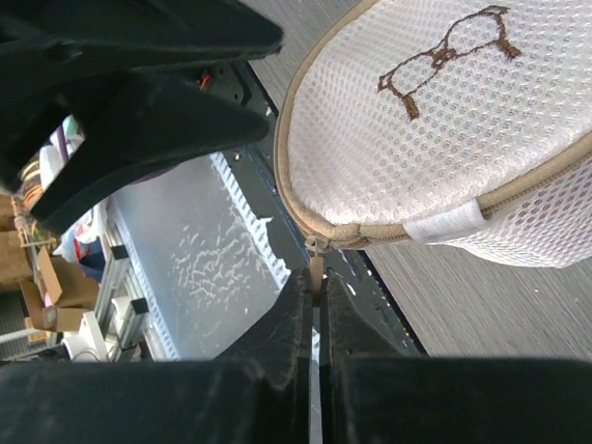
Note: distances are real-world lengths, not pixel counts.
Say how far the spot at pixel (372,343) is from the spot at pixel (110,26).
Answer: ~0.14m.
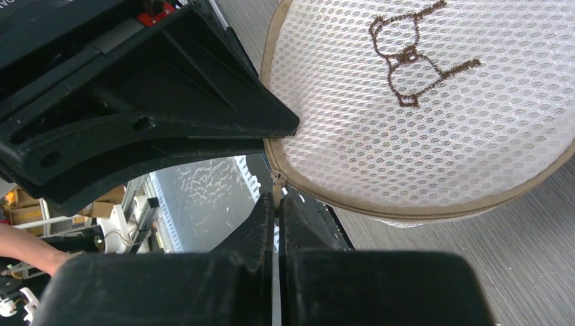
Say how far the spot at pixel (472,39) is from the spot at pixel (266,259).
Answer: ~0.15m.
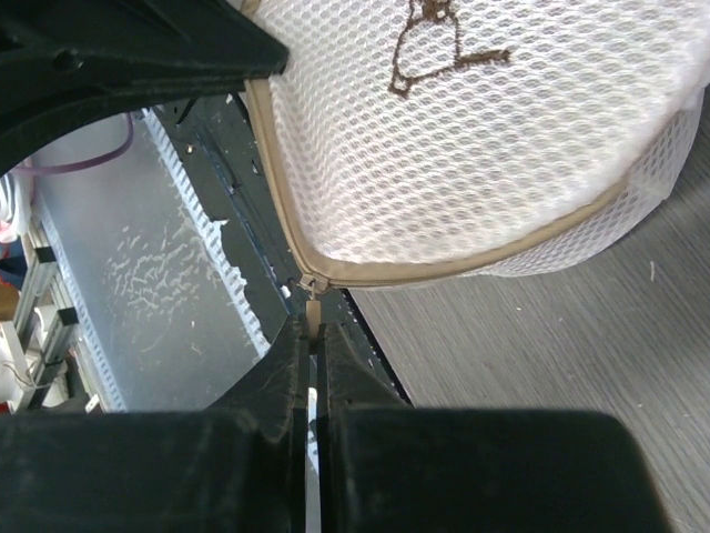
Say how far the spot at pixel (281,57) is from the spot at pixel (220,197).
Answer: ~0.28m.
